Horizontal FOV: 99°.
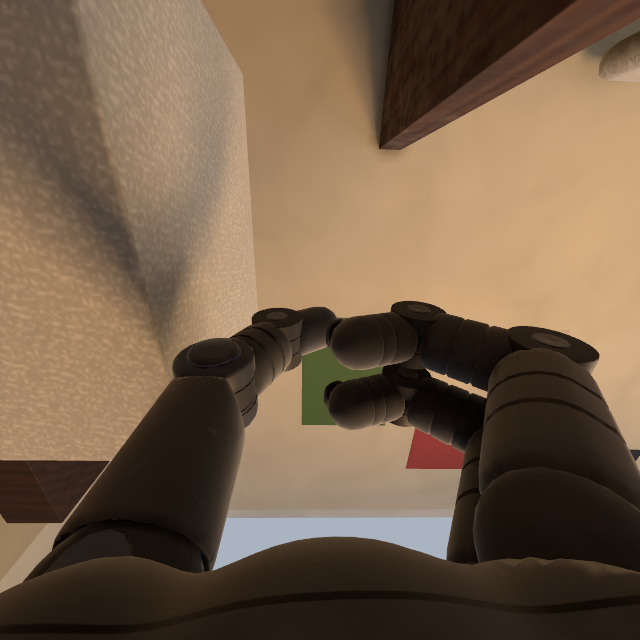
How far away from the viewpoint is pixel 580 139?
842mm

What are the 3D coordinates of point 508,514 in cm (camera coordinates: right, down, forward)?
(2.9, 2.9, 4.1)

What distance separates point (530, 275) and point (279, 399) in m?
1.12

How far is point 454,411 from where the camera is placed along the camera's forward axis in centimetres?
10.3

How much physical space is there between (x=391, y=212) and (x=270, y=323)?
91.2cm

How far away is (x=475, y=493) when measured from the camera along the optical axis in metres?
0.07

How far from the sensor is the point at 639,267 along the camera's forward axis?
1.01 meters

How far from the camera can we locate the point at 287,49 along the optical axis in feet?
2.43

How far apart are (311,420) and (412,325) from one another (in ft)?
4.18

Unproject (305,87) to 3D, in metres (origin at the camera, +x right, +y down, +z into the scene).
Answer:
(-0.041, -0.662, 0.774)

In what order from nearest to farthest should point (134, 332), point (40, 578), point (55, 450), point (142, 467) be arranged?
point (40, 578) < point (142, 467) < point (134, 332) < point (55, 450)

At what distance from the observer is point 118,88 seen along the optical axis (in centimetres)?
8.5

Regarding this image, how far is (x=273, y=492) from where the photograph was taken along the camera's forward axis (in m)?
1.49

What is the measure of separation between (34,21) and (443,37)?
57.5cm

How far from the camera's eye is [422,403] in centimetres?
10.9

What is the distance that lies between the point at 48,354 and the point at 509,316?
1.30 metres

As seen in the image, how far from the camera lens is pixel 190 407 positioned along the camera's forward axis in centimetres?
7.0

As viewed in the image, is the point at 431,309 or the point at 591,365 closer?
the point at 591,365

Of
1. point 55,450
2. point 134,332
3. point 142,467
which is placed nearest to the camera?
point 142,467

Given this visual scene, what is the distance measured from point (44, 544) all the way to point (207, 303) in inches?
61.15

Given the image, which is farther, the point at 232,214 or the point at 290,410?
the point at 290,410

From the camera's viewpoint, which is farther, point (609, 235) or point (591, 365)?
point (609, 235)

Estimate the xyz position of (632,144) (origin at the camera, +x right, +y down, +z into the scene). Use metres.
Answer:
(0.977, -0.549, 0.850)
